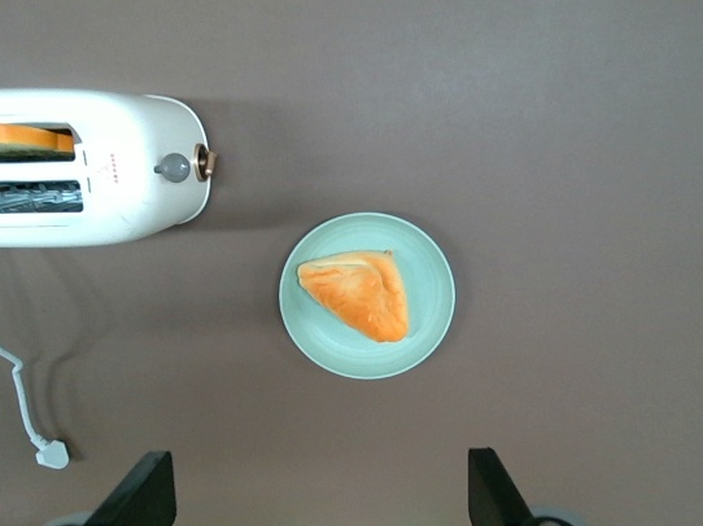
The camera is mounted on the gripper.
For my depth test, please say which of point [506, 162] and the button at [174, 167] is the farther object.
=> point [506, 162]
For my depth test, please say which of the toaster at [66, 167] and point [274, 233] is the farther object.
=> point [274, 233]
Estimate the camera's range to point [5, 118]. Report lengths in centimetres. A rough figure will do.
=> ~40cm
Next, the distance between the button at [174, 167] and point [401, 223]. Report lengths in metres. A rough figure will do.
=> ~0.25m
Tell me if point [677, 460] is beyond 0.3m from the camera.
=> yep
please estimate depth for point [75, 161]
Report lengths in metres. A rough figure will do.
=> ~0.41m
